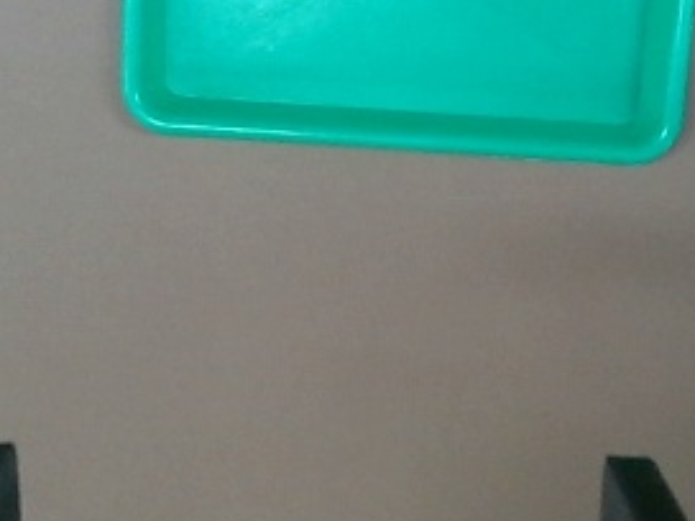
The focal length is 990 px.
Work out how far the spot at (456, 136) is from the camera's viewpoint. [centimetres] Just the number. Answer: 59.6
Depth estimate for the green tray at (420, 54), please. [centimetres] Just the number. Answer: 60.0
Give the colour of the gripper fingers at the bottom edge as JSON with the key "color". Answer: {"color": "black"}
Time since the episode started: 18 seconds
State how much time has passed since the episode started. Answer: 18 seconds have passed since the episode started.
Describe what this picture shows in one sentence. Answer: A shiny green tray with rounded corners lies on a plain greyish-brown surface, with two dark gripper fingers visible at the bottom corners.
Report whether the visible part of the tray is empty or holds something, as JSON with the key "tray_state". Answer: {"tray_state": "empty"}
